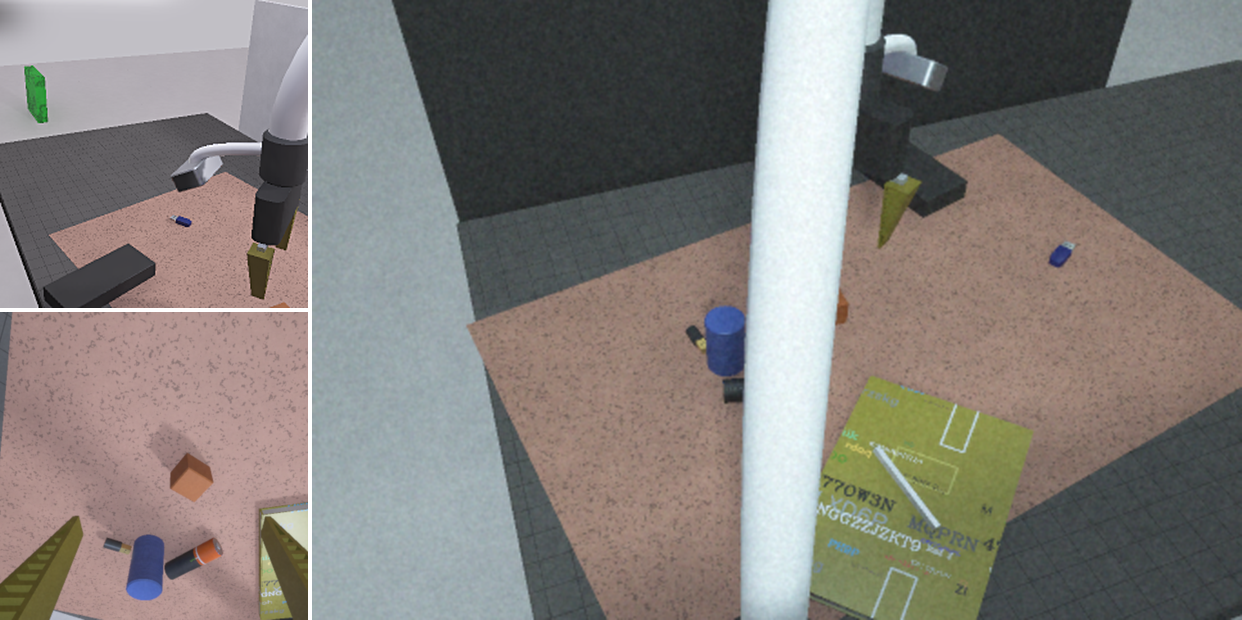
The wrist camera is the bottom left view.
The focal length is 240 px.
Does the end effector need a leftward or rightward shift to align with the cylinder near (146,568)?
A) left
B) right
A)
find the forward offset of the battery near (193,558) from the fingertips along the tool axis
A) 5.3 inches
B) 13.7 inches
C) 8.5 inches
D) 3.3 inches
D)
Robot self-check: advance 4 inches in gripper direction; still short of the cylinder near (146,568)?
A) No
B) Yes
A)
For the next grasp on the cube near (191,477), shift left or shift right?
A) left
B) right
B)
how far the plug near (116,545) from gripper fingers
A) 1.6 inches
B) 3.2 inches
C) 6.2 inches
D) 12.3 inches
C)
Aligning with the battery near (193,558). Lateral correction? Vertical correction?
A) right: 0.9 inches and up: 5.0 inches
B) left: 0.9 inches and up: 5.0 inches
C) left: 0.9 inches and down: 5.0 inches
D) right: 0.9 inches and down: 5.0 inches
D)
Up or down, and how much, to bring the fingers in line with the cylinder near (146,568) in the wrist camera picture?
A) down: 4.2 inches
B) up: 4.2 inches
A)
